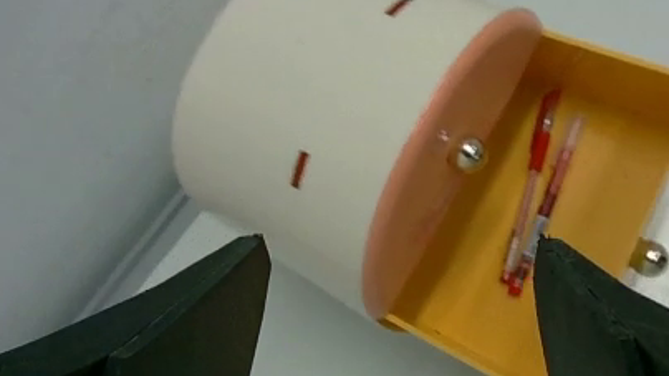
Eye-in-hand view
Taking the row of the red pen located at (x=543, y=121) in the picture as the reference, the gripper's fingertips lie below it.
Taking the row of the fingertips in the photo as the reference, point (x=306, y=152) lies above it.
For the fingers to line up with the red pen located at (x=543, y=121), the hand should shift 98 millimetres right.
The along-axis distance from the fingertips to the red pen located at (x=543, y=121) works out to 257 millimetres.
